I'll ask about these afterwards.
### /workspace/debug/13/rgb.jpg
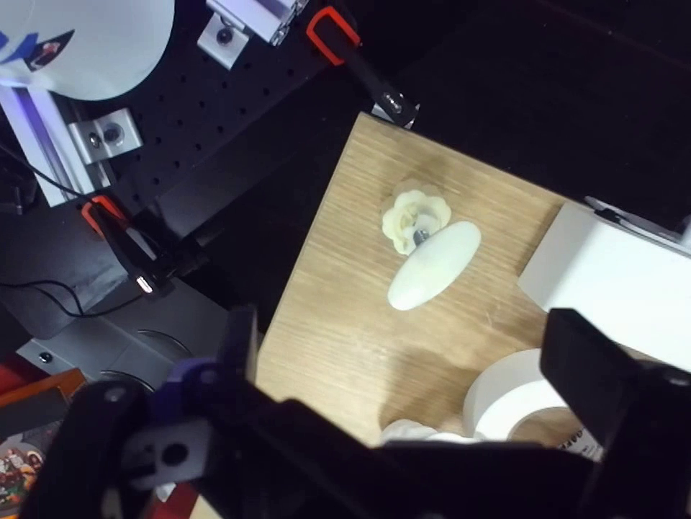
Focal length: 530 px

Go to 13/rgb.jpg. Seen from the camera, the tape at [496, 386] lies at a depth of 0.459 metres.
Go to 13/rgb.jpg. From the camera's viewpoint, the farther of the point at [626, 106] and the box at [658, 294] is the point at [626, 106].
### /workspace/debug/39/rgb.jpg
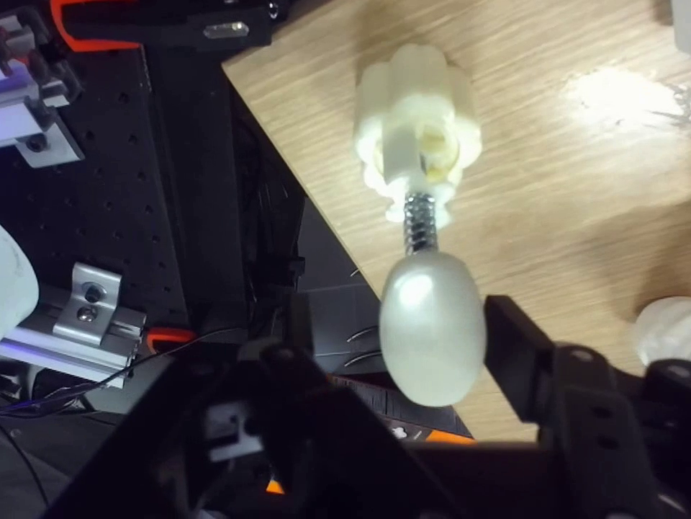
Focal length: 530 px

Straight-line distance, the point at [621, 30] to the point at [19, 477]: 3.262 metres.
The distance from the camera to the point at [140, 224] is 0.333 metres.
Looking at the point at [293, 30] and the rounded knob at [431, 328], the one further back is the point at [293, 30].
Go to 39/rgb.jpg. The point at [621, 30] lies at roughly 0.238 metres from the camera.
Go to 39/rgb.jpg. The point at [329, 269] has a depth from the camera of 1.033 metres.
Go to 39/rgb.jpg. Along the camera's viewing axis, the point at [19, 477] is 2.642 metres out.
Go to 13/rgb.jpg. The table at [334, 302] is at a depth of 0.481 metres.
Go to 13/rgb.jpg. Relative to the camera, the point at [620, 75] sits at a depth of 1.224 metres.
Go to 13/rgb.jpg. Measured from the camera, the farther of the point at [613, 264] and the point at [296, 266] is the point at [296, 266].
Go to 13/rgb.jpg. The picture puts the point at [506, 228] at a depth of 0.457 metres.
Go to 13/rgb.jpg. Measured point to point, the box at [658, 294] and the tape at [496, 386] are 0.140 metres apart.
